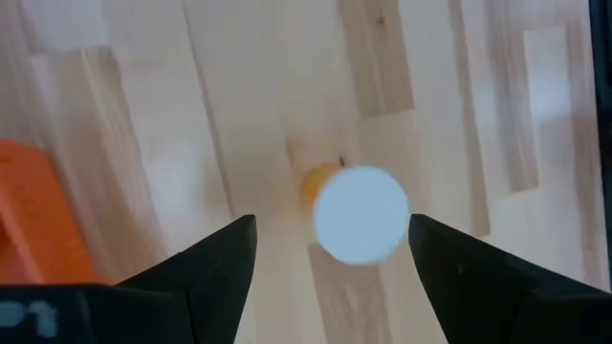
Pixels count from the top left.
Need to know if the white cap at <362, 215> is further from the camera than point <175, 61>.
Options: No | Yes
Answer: No
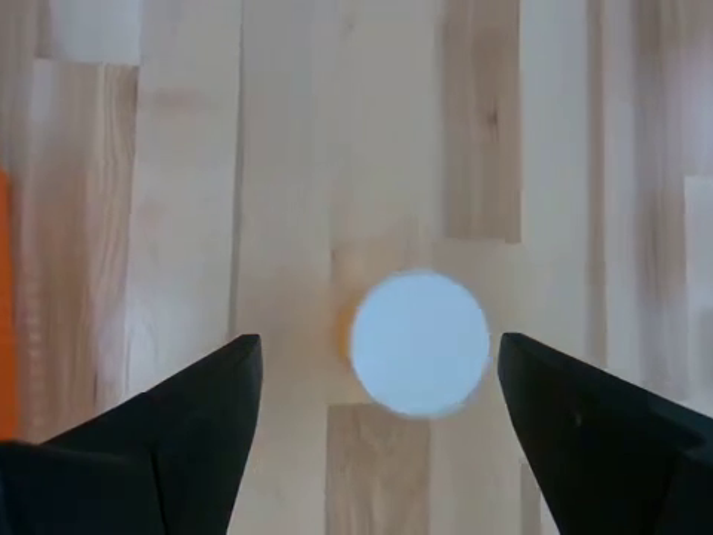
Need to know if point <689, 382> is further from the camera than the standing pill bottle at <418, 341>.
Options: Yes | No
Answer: Yes
